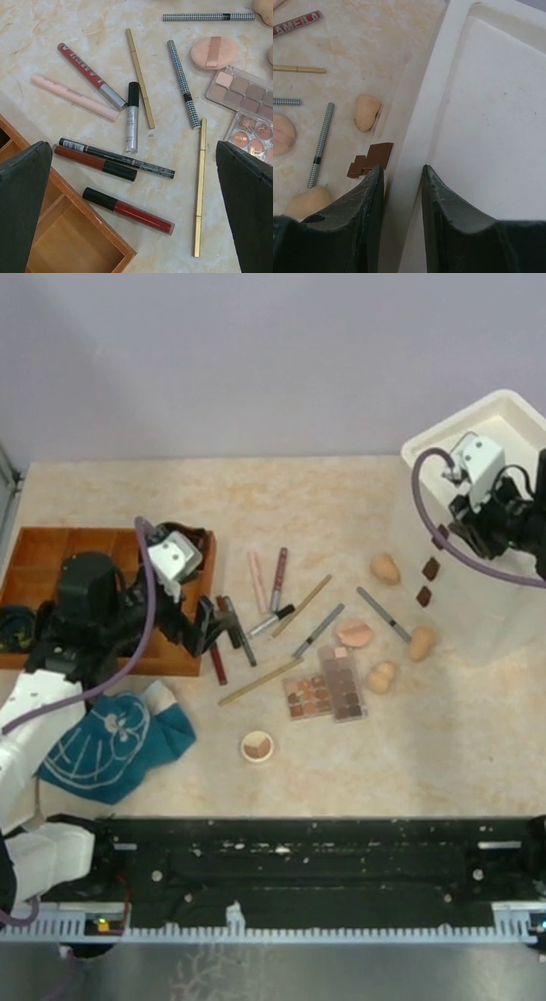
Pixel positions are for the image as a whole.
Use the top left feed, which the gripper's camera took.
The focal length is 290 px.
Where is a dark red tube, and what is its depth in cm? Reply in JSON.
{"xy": [128, 209], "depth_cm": 30.6}
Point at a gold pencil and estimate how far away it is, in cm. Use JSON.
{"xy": [199, 186], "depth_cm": 31.9}
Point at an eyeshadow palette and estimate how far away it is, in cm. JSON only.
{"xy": [265, 99], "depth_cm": 35.5}
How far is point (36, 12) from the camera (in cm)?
44.1
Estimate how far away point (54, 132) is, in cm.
35.9
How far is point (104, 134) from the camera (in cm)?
35.4
